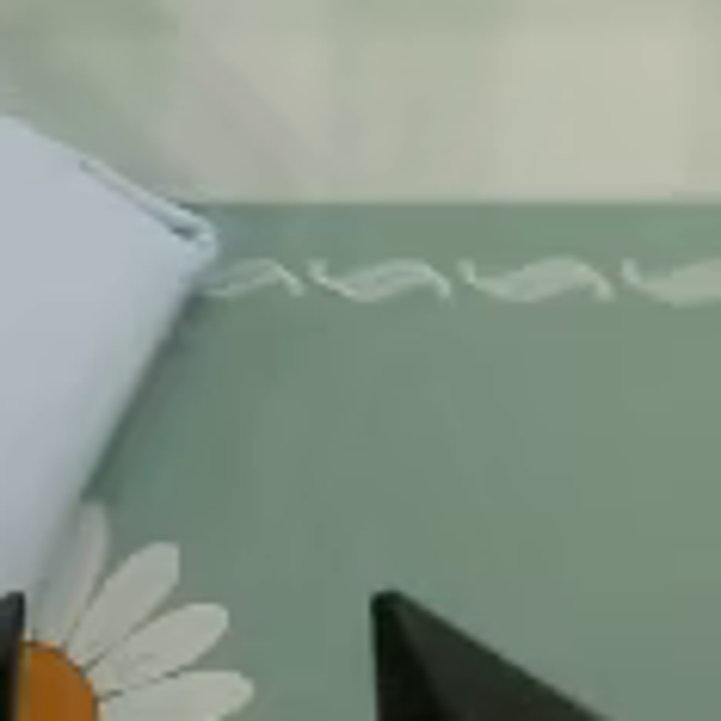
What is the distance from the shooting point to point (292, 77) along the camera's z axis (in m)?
0.334

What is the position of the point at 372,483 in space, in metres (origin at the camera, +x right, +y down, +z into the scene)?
(0.003, 0.030, 0.346)

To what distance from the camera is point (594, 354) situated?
0.332 metres

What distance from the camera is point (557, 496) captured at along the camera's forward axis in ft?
1.110

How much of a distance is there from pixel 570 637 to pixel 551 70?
13.2 centimetres

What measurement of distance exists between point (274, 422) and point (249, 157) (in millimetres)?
65

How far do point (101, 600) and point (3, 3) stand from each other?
0.154 m

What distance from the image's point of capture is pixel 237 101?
1.105 ft

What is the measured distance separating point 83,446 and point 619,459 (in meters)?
0.129

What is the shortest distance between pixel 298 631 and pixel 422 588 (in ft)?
0.110

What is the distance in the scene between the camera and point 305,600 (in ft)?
1.160

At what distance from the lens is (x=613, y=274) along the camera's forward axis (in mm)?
328

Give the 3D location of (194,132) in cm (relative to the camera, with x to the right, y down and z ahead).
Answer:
(-4.0, -5.5, 34.0)

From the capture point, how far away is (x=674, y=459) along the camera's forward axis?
1.090 ft

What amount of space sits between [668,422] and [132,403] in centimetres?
12.9

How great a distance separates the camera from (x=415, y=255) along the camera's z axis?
0.335 meters

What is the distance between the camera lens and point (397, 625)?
18.3 cm

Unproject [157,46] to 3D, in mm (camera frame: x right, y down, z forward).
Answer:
(-49, -76, 338)
